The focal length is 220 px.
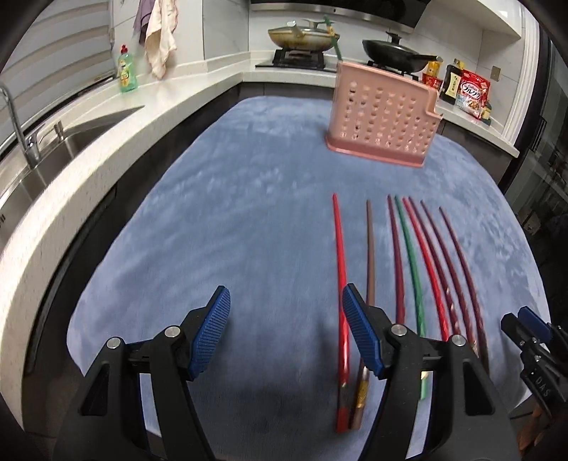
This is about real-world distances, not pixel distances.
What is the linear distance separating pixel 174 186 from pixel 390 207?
277mm

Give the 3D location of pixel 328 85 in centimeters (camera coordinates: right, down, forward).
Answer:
(14.9, -48.7, 60.9)

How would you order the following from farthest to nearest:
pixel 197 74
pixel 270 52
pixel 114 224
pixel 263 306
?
pixel 270 52 → pixel 197 74 → pixel 114 224 → pixel 263 306

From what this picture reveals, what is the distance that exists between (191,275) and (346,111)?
29.3 cm

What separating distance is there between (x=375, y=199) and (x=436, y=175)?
18.5 cm

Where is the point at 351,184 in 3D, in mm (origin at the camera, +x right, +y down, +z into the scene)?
(87, -61, 274)

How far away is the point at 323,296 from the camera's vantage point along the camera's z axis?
17.3cm

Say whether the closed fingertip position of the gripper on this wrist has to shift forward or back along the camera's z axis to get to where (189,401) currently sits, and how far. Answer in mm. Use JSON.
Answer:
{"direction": "back", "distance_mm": 86}

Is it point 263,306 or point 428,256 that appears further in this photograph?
point 428,256

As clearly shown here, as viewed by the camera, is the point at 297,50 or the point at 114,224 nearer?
the point at 114,224

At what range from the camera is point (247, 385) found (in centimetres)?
12.4

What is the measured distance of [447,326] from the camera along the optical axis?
0.148 m

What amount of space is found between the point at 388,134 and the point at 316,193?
168 mm

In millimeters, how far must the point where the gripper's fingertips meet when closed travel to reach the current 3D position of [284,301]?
45

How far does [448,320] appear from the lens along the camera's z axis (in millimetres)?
155

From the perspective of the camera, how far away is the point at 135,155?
26.2cm

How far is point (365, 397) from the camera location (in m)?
0.117

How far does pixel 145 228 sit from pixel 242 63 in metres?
0.958

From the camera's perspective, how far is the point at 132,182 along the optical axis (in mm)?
278

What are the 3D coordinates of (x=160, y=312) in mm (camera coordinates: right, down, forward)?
(-104, 69, 153)

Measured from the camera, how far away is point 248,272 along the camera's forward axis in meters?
0.185

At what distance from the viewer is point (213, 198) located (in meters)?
0.242

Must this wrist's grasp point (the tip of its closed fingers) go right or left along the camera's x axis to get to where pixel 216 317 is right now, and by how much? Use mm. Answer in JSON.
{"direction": "left", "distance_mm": 33}

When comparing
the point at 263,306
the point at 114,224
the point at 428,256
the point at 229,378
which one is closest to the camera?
the point at 229,378

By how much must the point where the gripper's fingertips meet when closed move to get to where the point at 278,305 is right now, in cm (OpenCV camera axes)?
(-0.4, 2.5, 3.6)

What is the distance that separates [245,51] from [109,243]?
4.012ft

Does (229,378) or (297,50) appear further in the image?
(297,50)
